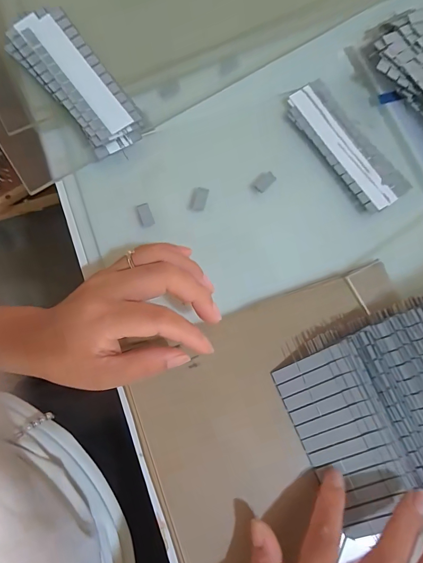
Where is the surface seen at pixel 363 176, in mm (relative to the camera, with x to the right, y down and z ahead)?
(126, -82, 321)

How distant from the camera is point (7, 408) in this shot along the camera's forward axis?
0.34 meters

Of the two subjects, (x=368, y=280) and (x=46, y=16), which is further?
(x=46, y=16)

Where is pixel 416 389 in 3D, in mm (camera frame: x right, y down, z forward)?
(140, 77, 240)

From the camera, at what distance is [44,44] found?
32.5 cm

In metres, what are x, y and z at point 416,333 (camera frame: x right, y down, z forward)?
(0.142, 0.039, 0.250)

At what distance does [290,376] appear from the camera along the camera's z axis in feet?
0.84

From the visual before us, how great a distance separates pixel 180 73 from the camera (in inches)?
13.45

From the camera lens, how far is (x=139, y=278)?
0.22 m

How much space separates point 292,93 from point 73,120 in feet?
0.62

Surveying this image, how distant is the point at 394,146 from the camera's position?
336 mm

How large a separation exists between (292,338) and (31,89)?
30.1cm

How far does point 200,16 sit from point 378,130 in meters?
0.36

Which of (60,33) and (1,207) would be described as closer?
(60,33)

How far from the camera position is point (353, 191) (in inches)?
12.56

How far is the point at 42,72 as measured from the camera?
0.32 m

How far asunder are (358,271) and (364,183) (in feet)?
0.26

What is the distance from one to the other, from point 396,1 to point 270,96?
0.542 feet

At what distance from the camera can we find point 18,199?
942 millimetres

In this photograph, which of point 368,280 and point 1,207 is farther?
point 1,207

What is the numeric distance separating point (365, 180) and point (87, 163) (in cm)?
23.1

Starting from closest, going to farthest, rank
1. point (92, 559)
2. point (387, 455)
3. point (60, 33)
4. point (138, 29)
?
point (387, 455), point (92, 559), point (60, 33), point (138, 29)

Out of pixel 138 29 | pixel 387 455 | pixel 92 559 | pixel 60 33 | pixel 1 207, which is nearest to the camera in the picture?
pixel 387 455
